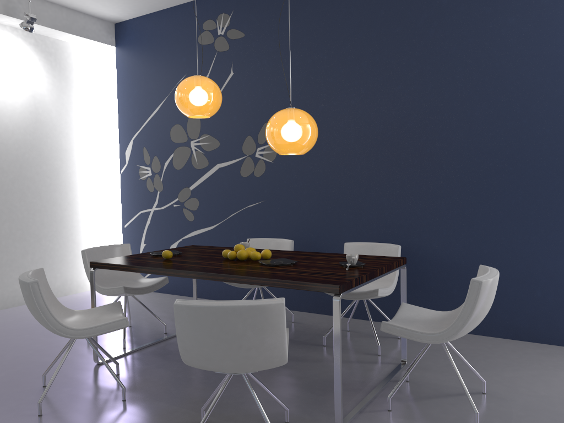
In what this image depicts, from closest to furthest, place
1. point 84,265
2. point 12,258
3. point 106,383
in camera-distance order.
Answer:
1. point 106,383
2. point 84,265
3. point 12,258

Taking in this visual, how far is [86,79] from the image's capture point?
6398 millimetres

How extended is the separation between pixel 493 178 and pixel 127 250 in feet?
10.9

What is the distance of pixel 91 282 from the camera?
3.64 meters

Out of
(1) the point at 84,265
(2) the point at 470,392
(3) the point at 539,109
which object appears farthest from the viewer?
(1) the point at 84,265

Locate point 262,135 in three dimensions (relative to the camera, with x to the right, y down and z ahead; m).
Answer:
(-0.21, -0.82, 5.26)

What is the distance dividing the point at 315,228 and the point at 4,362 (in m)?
2.93

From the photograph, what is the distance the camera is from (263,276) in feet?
9.43

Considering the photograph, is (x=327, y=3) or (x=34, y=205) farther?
(x=34, y=205)

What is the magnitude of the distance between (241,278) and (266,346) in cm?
75

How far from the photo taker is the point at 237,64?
539 centimetres

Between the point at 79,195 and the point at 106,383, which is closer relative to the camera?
the point at 106,383

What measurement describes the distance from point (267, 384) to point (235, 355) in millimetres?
1173

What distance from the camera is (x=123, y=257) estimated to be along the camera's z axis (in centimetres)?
383

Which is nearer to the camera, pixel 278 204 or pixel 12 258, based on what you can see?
pixel 278 204

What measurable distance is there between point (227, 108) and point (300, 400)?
349 centimetres

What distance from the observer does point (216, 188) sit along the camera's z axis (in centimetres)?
564

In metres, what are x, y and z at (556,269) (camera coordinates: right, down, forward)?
(2.17, 0.45, 3.86)

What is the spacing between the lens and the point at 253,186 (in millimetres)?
5367

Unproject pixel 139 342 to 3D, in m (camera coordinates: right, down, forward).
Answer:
(-1.22, 1.13, 4.19)

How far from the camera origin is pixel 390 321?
292cm

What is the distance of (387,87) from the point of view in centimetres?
451

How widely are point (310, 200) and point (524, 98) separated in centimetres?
213
